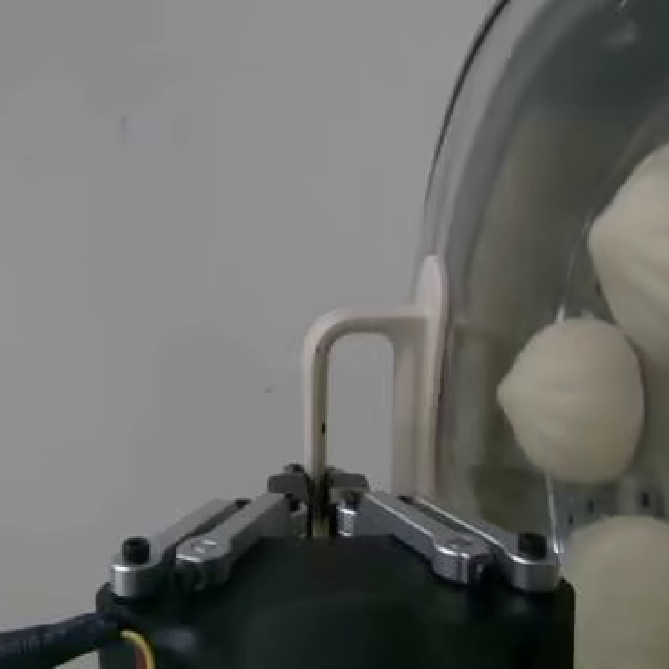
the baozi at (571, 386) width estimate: 6 centimeters
